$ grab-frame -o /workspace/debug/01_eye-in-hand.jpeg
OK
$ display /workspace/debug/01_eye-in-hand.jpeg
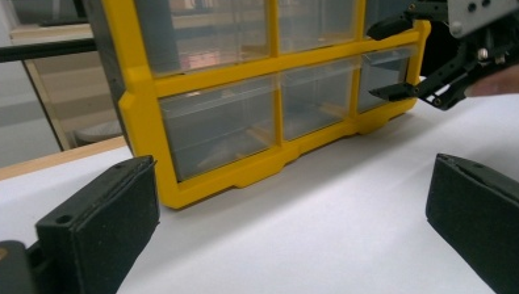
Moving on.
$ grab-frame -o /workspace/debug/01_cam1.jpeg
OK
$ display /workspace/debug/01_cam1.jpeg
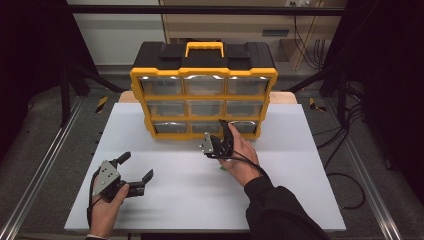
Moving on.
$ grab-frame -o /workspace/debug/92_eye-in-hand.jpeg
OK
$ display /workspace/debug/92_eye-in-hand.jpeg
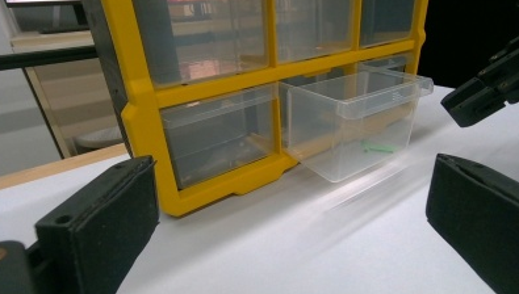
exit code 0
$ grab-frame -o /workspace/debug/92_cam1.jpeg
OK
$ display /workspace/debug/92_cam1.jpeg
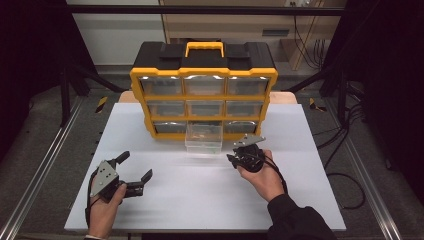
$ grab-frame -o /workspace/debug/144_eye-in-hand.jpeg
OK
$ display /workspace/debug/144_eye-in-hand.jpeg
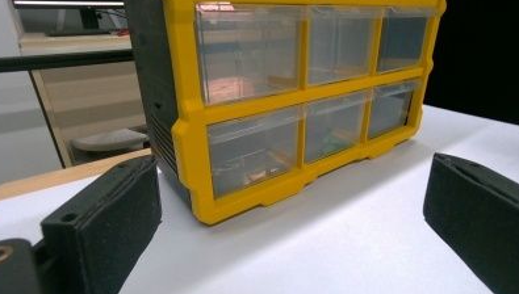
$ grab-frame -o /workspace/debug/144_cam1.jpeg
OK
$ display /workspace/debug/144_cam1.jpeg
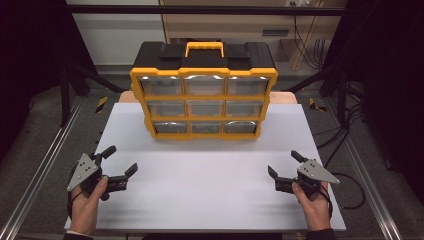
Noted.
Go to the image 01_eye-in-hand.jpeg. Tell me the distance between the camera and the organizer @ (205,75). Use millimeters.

234

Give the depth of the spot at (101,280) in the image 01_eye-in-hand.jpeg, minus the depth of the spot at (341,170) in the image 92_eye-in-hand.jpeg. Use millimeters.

-197

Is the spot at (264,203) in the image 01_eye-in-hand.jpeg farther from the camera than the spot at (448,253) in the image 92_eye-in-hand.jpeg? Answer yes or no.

Yes.

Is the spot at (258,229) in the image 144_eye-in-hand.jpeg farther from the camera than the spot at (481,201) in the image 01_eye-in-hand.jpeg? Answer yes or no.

Yes.

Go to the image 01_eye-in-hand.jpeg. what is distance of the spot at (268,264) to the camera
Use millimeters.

206

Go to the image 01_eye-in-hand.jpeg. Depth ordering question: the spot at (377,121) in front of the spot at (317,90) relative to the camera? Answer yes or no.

No.

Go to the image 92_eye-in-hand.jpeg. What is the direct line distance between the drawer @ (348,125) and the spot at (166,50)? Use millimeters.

159

